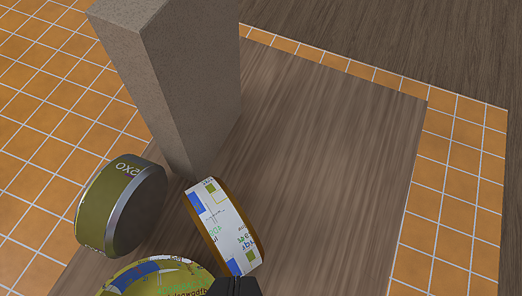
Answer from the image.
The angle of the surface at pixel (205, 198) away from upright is 67°.
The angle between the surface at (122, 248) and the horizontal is 90°.
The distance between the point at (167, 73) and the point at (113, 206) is 0.112 m.
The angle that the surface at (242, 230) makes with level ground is 25°.
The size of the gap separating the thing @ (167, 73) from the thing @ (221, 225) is 0.018 m.
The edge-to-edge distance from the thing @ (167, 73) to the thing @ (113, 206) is 0.011 m.
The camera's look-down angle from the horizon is 63°.
